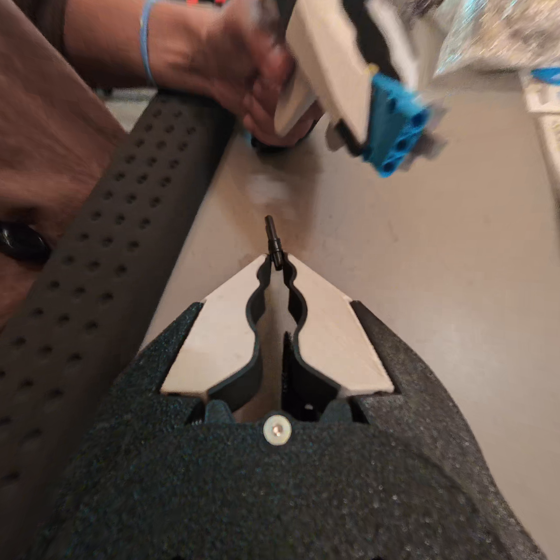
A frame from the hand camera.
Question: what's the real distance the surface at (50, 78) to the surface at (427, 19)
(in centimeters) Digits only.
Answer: 40.8

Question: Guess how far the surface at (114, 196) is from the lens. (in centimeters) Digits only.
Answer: 20.5

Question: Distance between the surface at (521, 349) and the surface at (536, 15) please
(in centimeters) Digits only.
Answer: 28.4

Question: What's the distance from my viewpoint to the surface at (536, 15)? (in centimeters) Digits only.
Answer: 20.1

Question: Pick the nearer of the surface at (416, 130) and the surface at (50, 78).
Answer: surface at (416, 130)

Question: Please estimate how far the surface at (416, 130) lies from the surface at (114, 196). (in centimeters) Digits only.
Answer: 22.9

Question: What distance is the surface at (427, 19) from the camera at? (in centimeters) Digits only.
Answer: 28.6

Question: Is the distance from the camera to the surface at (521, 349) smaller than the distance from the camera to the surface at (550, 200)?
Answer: yes

